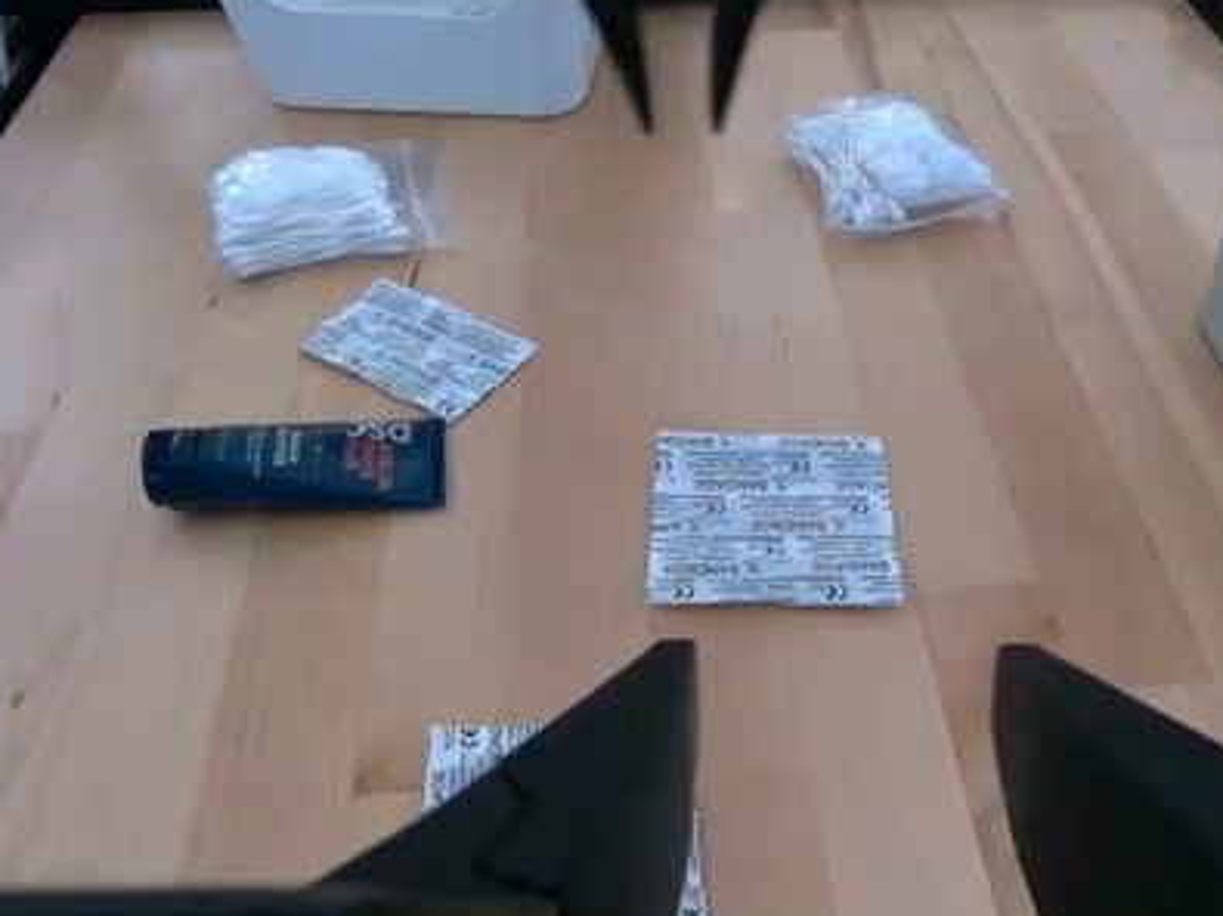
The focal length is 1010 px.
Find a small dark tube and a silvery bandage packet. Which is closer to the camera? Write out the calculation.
Small dark tube: at (289, 465), depth ≈ 36.6 cm
Silvery bandage packet: at (428, 351), depth ≈ 43.2 cm
Depths: 36.6 < 43.2
Closer: small dark tube
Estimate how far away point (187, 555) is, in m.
0.362
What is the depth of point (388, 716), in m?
0.323
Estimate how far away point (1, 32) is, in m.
0.569
